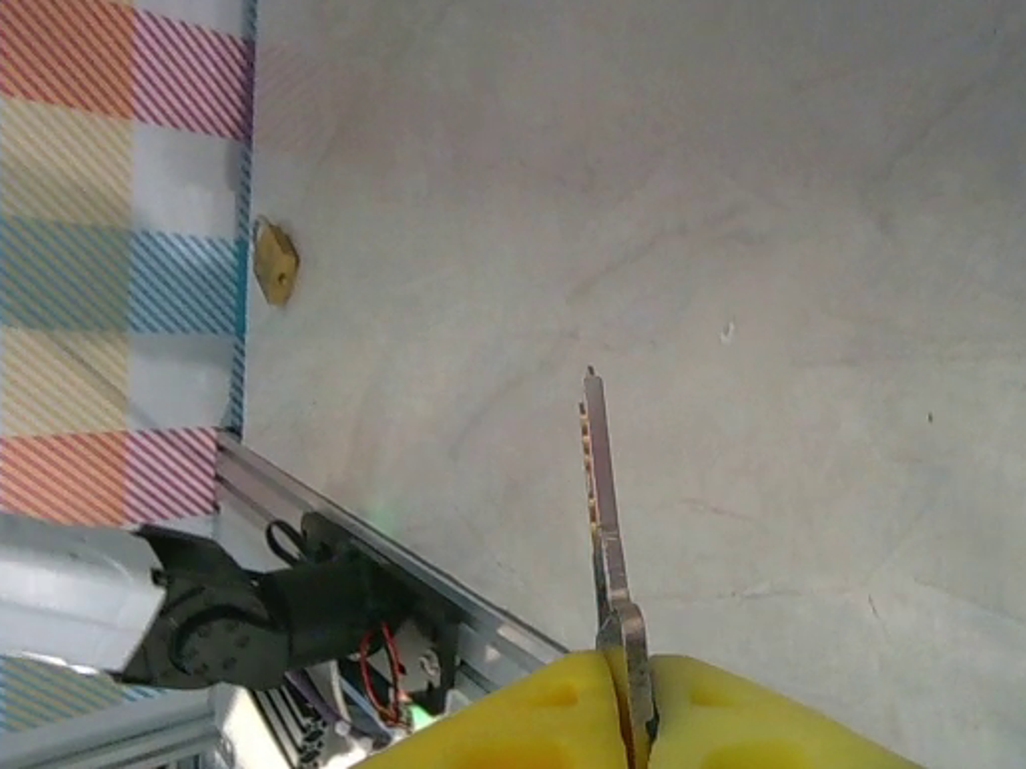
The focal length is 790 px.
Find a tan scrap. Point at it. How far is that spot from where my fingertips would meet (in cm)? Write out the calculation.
Where the fingertips would meet: pixel (630, 700), depth ≈ 9.3 cm
Tan scrap: pixel (275, 263), depth ≈ 59.3 cm
Forward = object depth − fingertip depth = 59.3 − 9.3 = 50.0 cm
Right of the fingertips ≈ -26.2 cm
Down from the fingertips ≈ -14.3 cm
Distance = √(forward² + right² + down²) = √(50.0² + (-26.2)² + (-14.3)²) = 58.2 cm
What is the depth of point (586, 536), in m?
0.367
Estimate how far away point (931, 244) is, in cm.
24.7
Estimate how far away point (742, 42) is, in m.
0.295
